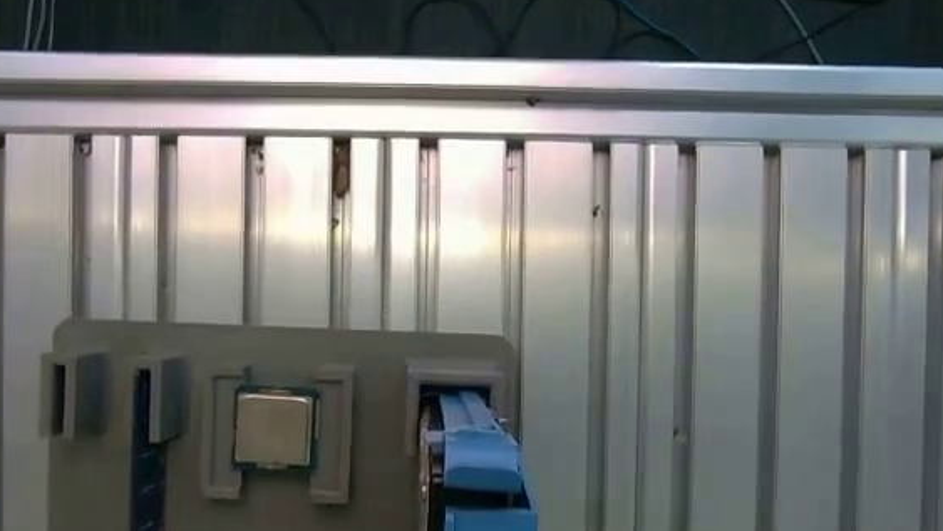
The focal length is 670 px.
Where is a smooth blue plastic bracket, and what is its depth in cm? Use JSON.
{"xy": [489, 516], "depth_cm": 14.6}
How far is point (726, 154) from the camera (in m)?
0.307
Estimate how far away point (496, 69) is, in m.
0.304
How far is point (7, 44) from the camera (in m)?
1.149
